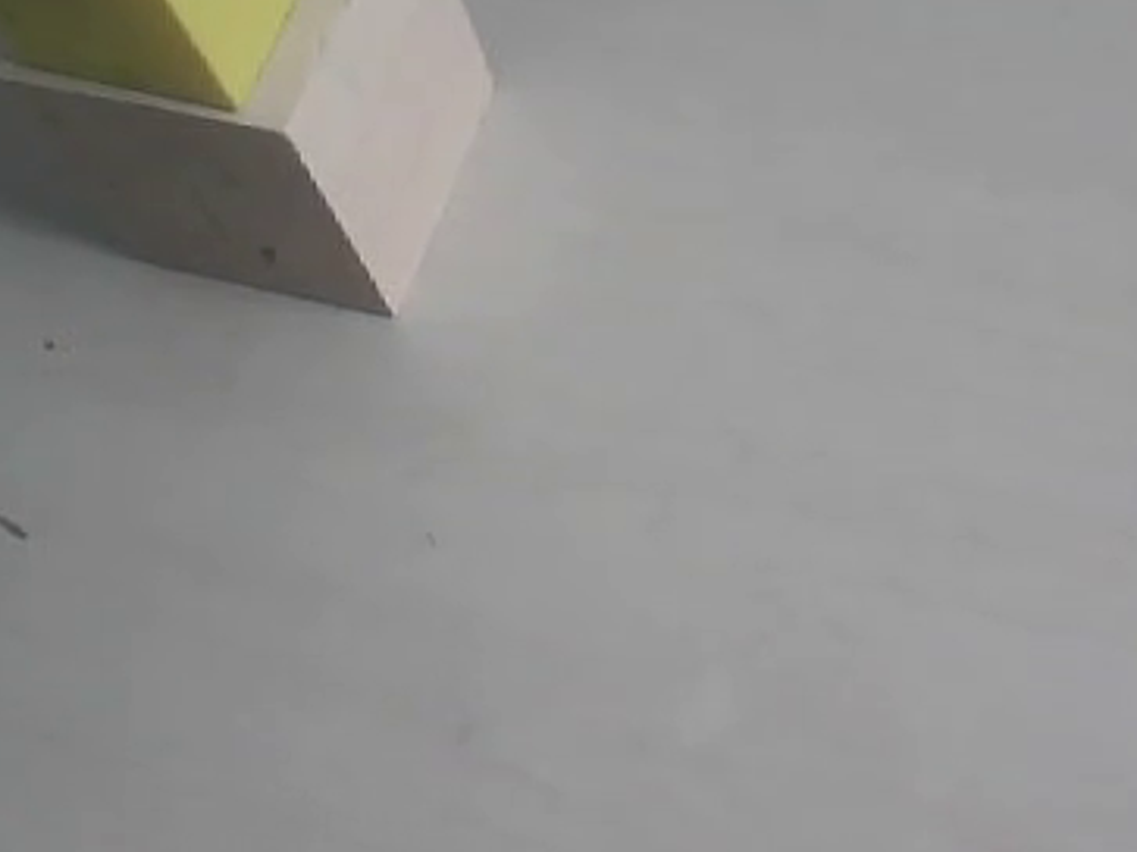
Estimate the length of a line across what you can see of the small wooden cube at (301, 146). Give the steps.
Physical size ≈ 11.3 cm
Endpoints: (104, 226), (488, 71)
Apparent size = √((488 − 104)² + (226 − 71)²) = 414 px
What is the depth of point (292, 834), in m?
0.38
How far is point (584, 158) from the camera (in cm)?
44.1
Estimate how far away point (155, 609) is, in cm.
40.3
